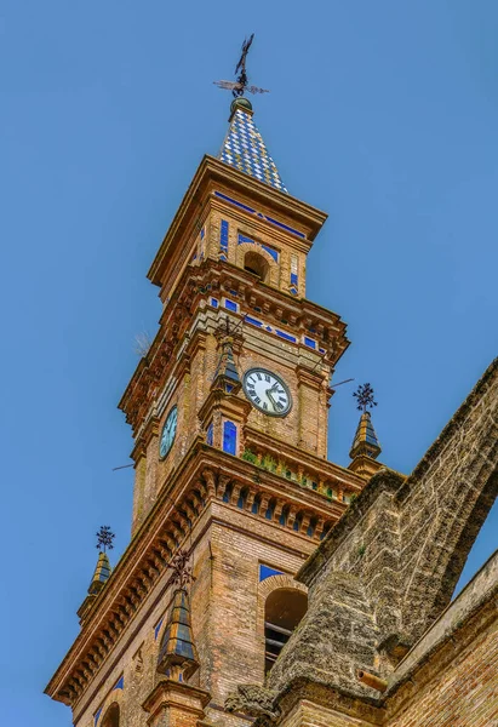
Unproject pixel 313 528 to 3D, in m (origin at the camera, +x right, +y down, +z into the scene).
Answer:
(1.39, 3.59, 28.03)

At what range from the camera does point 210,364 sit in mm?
31547

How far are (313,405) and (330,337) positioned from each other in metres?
2.78

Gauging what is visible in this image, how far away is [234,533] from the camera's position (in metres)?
26.5

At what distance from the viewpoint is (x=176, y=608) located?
2294cm

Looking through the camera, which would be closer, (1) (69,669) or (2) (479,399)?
(2) (479,399)

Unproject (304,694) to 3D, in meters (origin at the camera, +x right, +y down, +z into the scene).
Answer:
(0.57, 3.37, 13.12)

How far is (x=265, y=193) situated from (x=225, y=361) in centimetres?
861

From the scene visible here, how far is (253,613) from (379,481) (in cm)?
992

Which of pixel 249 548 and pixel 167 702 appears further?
pixel 249 548

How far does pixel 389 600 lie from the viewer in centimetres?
1445

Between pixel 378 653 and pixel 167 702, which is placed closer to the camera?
pixel 378 653

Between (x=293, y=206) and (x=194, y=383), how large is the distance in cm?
826

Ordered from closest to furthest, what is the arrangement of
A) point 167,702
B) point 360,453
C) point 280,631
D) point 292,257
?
point 167,702 → point 280,631 → point 360,453 → point 292,257

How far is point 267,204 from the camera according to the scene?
3728 centimetres

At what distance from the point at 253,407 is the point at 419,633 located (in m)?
17.3

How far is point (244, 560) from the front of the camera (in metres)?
26.1

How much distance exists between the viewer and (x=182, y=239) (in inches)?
1513

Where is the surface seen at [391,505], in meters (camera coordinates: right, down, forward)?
(1.75, 1.74, 15.80)

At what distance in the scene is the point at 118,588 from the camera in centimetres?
2911

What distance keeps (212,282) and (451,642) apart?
21719 millimetres

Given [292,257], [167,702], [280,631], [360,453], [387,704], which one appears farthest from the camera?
[292,257]

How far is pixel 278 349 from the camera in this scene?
33.0m
